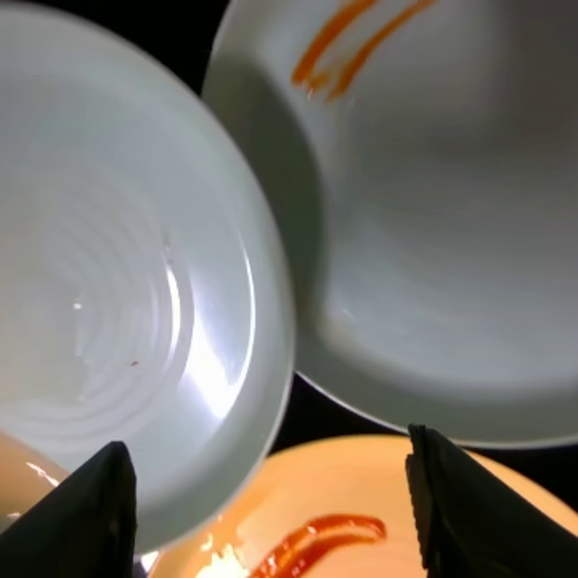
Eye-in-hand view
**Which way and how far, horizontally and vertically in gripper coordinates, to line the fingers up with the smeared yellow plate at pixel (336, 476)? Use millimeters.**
In the tool frame, pointing the fingers straight at the smeared yellow plate at pixel (336, 476) calls for a shift of 28mm right and 72mm down.

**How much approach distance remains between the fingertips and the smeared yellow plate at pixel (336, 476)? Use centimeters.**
The gripper's remaining advance to be level with the smeared yellow plate at pixel (336, 476) is 7.4cm.

